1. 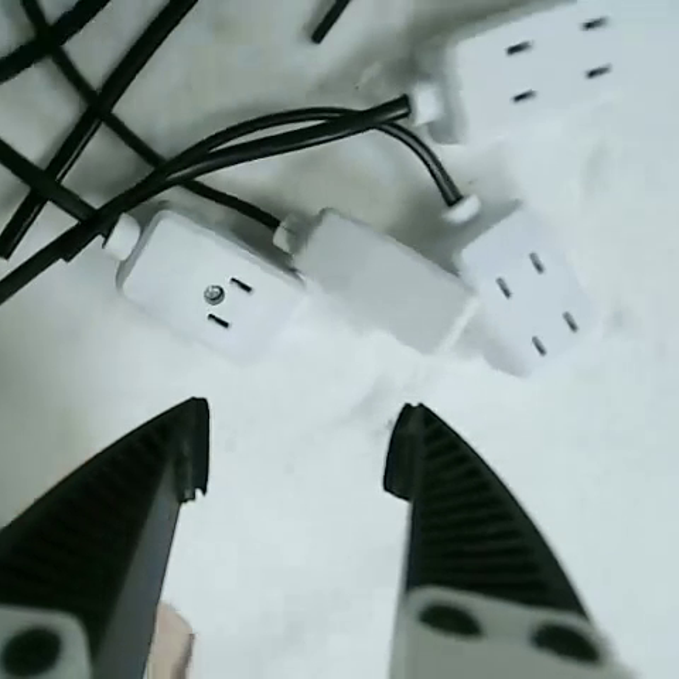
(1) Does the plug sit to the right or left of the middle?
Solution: Left.
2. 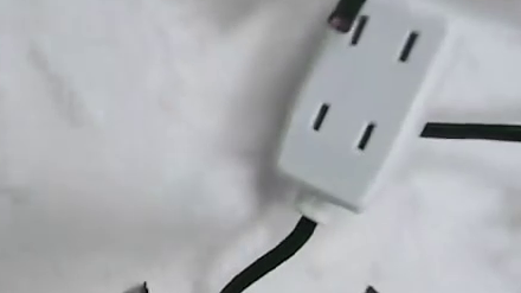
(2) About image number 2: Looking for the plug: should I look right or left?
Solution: Right.
